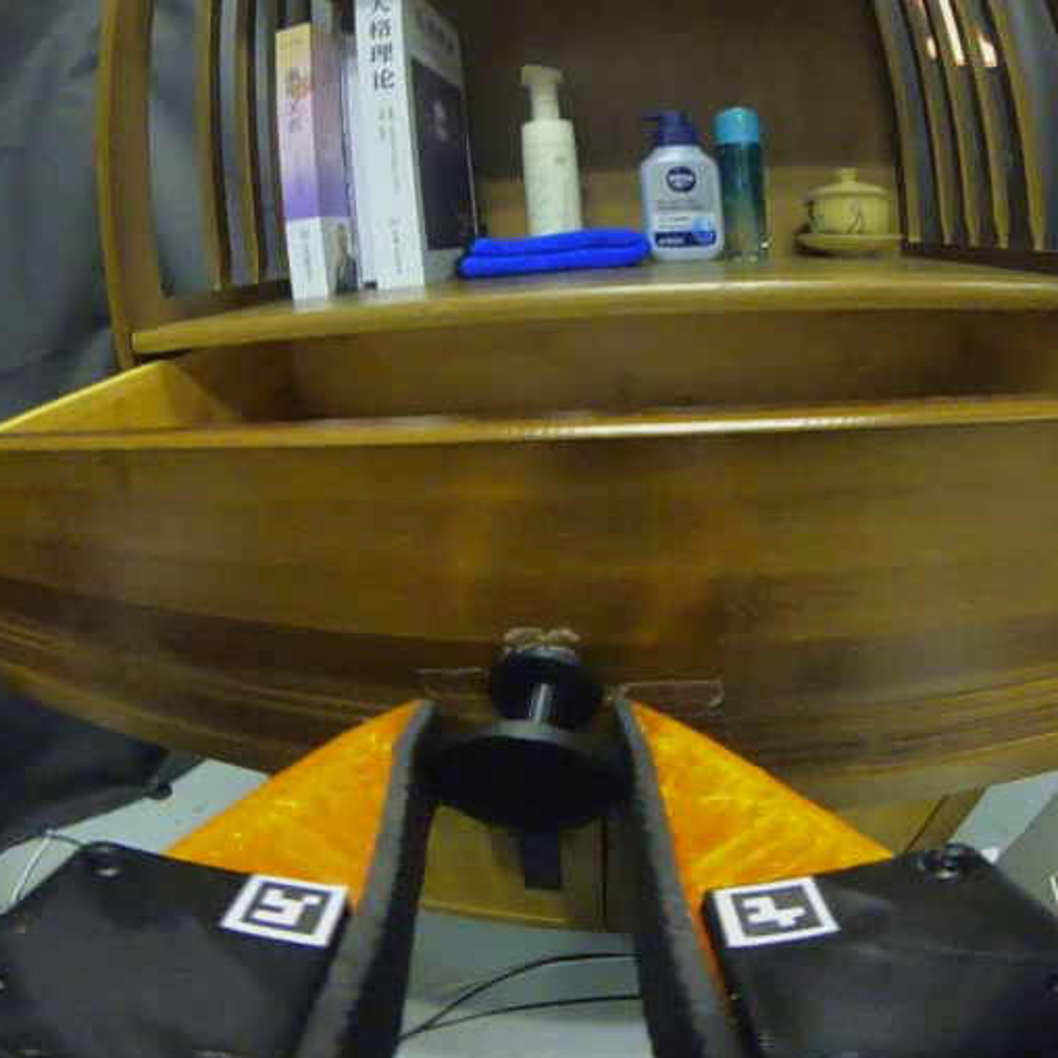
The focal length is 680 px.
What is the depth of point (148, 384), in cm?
32.9
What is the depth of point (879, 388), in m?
0.40
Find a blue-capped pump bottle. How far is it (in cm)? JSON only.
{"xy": [682, 192], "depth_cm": 47.0}
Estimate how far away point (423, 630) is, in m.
0.16
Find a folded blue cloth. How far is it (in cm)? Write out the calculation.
Pixel: (559, 259)
Edge pixels: (457, 262), (650, 244)
Size in the image = √((650 - 457)² + (262 - 244)²) = 194 px
Actual size ≈ 13.4 cm
Depth = focal length × actual size / size in the image = 680 × 13.4 / 194 = 47.0 cm
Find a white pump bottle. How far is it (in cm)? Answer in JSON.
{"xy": [548, 157], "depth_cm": 48.4}
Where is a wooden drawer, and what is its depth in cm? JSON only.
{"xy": [630, 542], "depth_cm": 14.1}
